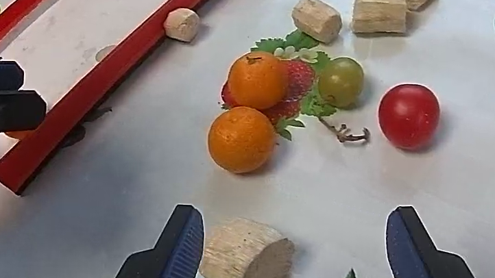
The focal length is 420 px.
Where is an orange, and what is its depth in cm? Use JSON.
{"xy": [240, 137], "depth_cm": 20.9}
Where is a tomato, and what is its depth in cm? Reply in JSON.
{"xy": [408, 112], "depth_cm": 20.2}
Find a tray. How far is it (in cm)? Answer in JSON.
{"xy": [88, 22], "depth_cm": 35.4}
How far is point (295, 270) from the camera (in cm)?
18.6
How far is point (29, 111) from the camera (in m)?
0.164
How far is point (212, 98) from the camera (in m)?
0.265
